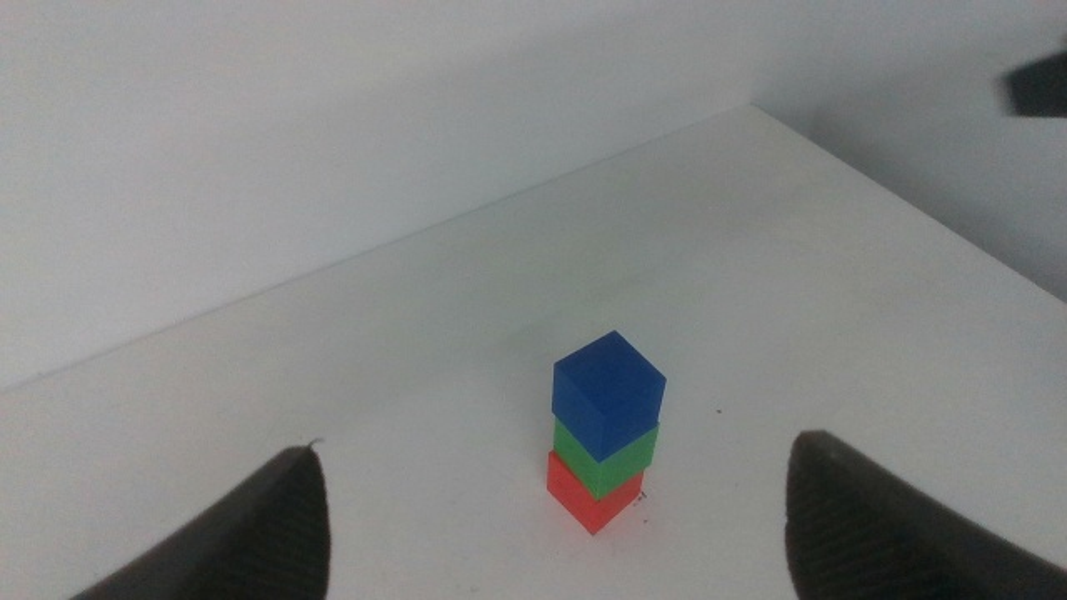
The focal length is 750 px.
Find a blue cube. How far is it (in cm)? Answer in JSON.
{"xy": [609, 384], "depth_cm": 45.3}
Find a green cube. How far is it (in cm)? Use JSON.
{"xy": [602, 475], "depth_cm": 48.9}
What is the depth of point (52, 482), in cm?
58.7
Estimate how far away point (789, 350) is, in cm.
65.5
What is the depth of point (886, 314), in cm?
67.9
